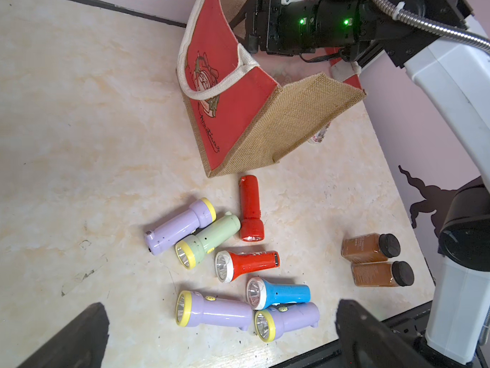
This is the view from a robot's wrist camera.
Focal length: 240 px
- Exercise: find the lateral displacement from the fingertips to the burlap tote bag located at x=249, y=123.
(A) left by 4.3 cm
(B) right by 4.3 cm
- B
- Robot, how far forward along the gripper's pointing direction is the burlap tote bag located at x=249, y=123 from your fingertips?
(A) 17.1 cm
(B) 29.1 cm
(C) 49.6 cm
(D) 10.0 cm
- B
